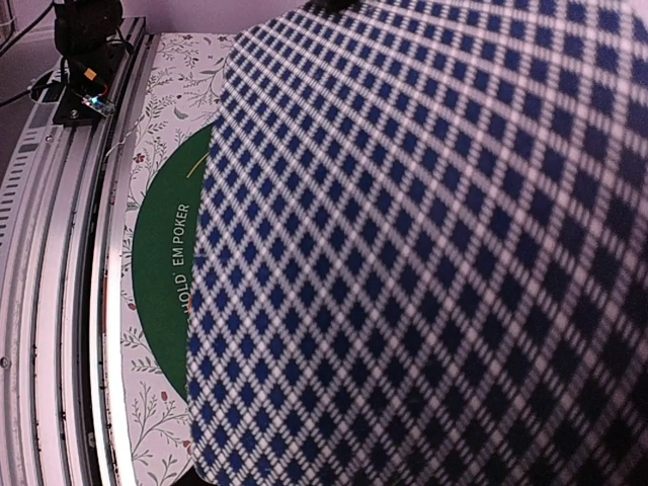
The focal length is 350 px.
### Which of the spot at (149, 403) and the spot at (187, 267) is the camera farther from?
the spot at (187, 267)

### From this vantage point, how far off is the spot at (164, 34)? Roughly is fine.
approx. 49 centimetres

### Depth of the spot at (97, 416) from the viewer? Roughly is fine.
approx. 23 centimetres

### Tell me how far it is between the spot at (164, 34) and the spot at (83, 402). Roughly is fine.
approx. 58 centimetres

